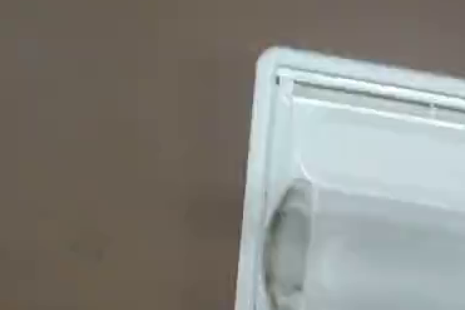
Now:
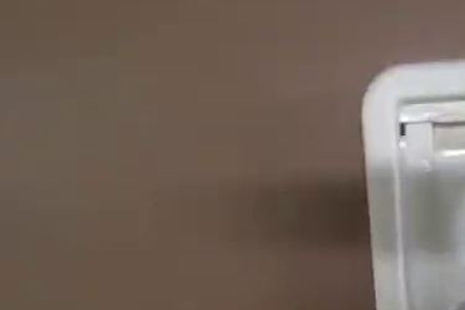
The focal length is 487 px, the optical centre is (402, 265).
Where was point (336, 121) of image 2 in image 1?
[243, 62]
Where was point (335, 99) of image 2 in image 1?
[244, 50]
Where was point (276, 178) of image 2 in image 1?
[200, 87]
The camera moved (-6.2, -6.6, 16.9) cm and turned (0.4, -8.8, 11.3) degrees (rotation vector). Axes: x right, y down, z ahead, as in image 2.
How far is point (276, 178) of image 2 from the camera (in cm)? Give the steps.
Match in image 1: (200, 87)
Lens distortion: small
With the camera's turn undone = (200, 87) rotated by (-0.4, 8.8, -11.3) degrees = (255, 134)
Shift in y = 134 - 178 = -44 px
Pixels from centre = 134 - 265 = -131 px
Depth = (focal length * move down - pixels from centre * move ahead) / shift = (487 * (-6.6) - (-131) * 16.9) / (-44) = (-3214.2 - (-2213.9)) / (-44) = -1000.3 / (-44) = 22.7 cm
